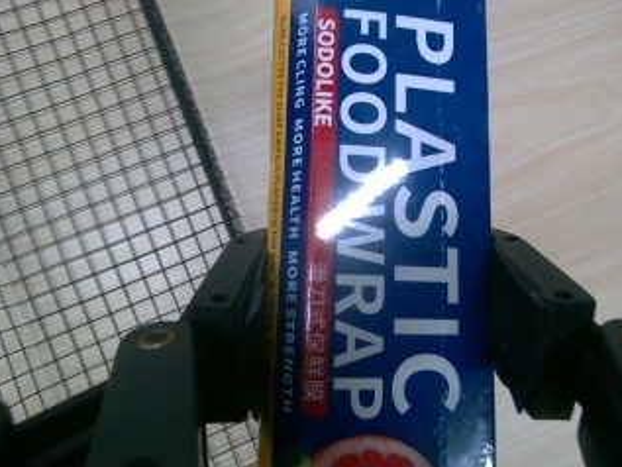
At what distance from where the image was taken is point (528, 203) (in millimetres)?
273

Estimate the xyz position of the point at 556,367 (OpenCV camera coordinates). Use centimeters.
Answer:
(3.8, 2.1, 6.4)

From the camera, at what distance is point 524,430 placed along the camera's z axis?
26.6 centimetres

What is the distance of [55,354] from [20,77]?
168mm

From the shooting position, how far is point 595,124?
10.89 inches

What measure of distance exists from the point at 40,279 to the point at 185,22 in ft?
0.59

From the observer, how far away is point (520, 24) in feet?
0.91

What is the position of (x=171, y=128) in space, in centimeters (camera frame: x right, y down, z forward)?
(-8.6, -6.5, 26.7)

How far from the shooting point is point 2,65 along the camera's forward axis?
265 millimetres

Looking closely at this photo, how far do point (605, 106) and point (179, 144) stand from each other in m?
0.28

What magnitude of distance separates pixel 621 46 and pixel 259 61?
246 millimetres

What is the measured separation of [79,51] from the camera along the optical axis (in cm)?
26.7

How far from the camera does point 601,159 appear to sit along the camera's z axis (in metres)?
0.28

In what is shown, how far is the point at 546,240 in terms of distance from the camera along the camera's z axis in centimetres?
27.2

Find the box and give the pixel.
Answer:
[383, 242]
